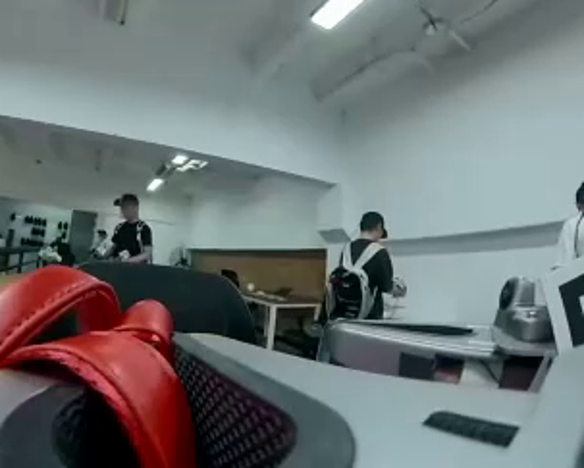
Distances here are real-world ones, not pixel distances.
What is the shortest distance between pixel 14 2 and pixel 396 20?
147.81 inches

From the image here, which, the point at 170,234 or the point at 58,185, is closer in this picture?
the point at 58,185

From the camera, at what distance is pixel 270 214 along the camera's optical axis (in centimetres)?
491.8

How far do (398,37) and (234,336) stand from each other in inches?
125.81

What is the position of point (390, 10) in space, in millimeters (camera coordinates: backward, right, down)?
(-2353, 1063, -1950)

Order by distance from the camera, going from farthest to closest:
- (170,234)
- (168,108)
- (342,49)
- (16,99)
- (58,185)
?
(170,234), (58,185), (342,49), (168,108), (16,99)

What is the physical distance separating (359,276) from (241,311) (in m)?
1.71

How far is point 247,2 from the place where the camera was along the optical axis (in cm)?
226.2

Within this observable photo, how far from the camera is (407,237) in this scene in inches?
121.75

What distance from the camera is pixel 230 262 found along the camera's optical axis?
5594 mm

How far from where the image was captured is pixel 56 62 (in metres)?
1.70

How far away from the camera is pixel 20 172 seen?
309.1 centimetres

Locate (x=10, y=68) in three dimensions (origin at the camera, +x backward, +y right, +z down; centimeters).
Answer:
(-142.9, -229.9, -143.3)

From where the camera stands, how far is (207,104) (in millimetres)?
2649

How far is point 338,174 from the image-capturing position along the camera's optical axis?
3670 millimetres

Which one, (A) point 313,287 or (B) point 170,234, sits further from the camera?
(B) point 170,234

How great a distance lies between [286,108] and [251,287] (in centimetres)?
291.0
